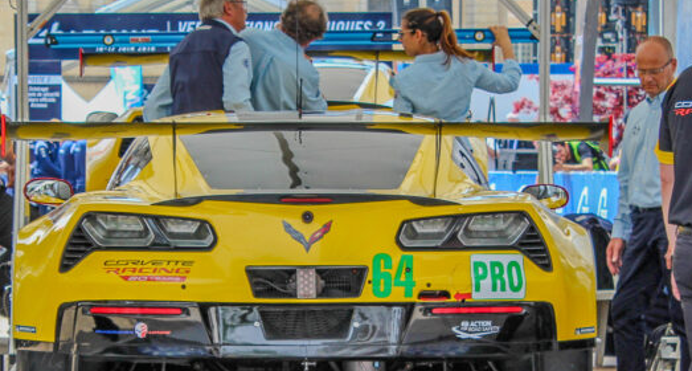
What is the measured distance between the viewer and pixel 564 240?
516cm

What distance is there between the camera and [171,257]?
192 inches

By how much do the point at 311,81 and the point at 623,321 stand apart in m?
2.01

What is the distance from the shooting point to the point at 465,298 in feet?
16.0

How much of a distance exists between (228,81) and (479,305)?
11.1 ft

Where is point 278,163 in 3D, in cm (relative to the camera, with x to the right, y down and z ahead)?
(-24, -8, 554)

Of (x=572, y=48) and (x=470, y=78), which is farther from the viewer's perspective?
(x=572, y=48)

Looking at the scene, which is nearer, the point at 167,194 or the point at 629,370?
the point at 167,194

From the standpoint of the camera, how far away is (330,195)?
5090 mm

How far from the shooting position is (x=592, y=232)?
9712 mm

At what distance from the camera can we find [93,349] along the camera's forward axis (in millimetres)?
4865

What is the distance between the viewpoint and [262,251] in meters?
4.86

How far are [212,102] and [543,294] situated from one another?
140 inches

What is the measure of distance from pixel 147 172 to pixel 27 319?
0.82 metres

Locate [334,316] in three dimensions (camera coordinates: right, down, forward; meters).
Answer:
(-0.04, 0.41, 4.86)

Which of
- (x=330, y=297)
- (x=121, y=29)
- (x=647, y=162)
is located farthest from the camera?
(x=121, y=29)

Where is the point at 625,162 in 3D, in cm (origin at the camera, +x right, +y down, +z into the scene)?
(141, -12, 782)

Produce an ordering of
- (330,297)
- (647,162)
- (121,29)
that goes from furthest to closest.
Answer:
(121,29)
(647,162)
(330,297)

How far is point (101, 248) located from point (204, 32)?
3.39 meters

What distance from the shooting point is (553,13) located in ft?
85.6

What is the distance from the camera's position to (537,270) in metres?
4.97

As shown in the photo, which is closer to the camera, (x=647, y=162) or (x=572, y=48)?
(x=647, y=162)

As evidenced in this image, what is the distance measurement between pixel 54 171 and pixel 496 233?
53.0 feet
